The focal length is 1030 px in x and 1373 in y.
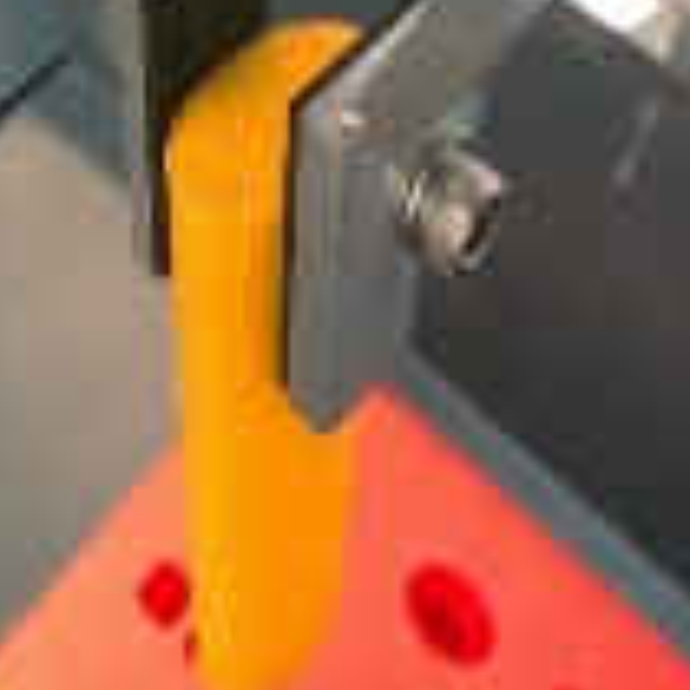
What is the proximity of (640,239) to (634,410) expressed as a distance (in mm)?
59

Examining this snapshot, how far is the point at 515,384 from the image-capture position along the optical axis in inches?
19.70

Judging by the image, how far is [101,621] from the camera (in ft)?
1.255

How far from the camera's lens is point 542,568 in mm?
420

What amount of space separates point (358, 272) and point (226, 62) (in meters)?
0.037

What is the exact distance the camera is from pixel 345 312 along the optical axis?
5.23 inches

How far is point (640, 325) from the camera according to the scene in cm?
45.7

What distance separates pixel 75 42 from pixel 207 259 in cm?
50.8

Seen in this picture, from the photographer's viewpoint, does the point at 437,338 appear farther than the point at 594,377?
Yes

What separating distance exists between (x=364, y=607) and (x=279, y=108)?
27.9cm

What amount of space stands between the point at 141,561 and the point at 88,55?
0.288 m

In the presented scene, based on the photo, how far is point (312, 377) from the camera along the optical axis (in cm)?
13.7

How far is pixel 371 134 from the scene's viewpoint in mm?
114

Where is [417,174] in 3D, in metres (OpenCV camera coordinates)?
(0.008, -0.014, 0.118)

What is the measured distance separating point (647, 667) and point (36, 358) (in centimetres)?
30.0

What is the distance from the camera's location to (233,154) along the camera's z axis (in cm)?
13.6

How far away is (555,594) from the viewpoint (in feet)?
1.358

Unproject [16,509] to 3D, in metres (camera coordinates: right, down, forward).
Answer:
(-0.152, 0.057, 0.458)

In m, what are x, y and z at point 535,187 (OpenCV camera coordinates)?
(0.081, -0.050, 0.465)
